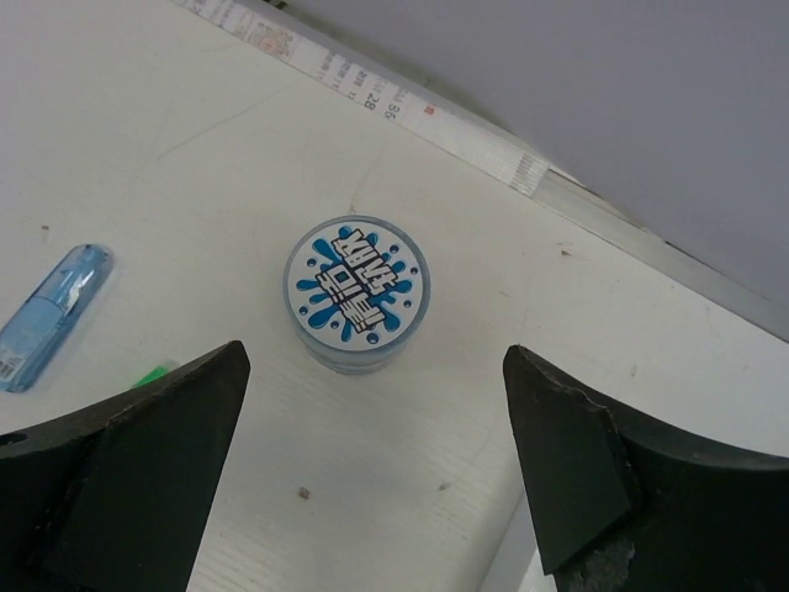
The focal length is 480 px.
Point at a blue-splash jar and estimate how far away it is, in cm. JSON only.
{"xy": [358, 276], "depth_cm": 21.0}
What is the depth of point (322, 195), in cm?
29.2
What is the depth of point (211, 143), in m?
0.293
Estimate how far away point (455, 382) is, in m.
0.273
